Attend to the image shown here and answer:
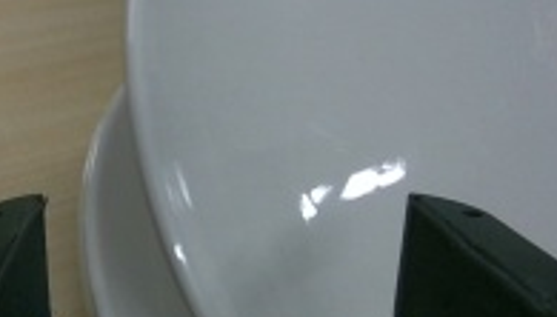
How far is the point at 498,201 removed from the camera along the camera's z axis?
17.2 cm

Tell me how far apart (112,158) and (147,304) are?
0.036 metres

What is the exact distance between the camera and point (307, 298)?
112mm

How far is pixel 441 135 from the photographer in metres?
0.167

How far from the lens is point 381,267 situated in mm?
130

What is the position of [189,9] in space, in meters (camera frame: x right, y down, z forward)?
(-0.016, -0.027, 0.113)

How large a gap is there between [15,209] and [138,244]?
0.050 metres

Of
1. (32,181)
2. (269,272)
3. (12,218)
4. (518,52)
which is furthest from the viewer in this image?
(518,52)

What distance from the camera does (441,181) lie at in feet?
0.527

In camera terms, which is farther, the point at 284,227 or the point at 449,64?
the point at 449,64

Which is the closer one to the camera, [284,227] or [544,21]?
[284,227]

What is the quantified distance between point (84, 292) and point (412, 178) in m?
0.083

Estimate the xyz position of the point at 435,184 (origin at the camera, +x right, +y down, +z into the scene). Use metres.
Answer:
(0.037, 0.007, 0.159)

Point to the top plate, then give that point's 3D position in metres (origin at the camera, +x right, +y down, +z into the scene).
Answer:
(432, 69), at (0.039, -0.023, 0.172)

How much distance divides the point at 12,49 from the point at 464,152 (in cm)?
13.5

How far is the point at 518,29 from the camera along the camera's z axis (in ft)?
0.620

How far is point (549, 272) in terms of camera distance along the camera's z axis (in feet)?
0.260

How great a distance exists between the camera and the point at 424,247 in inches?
3.78
